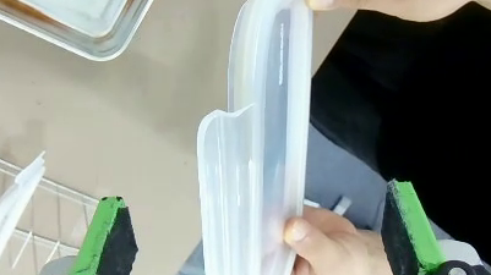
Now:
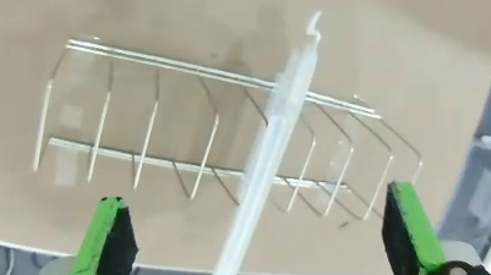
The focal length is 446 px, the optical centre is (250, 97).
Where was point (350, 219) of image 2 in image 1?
hidden
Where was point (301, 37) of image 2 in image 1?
[56, 146]
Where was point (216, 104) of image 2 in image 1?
out of view
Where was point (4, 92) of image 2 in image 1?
out of view
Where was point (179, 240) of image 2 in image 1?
out of view
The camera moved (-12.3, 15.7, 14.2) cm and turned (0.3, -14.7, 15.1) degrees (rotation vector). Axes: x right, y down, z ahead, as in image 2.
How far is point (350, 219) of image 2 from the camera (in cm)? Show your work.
In image 1: hidden, so can't triangulate
Depth ≈ 48.0 cm
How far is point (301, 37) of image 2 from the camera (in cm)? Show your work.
In image 1: (56, 146)
Lens distortion: too large to triangulate
Depth ≈ 40.0 cm
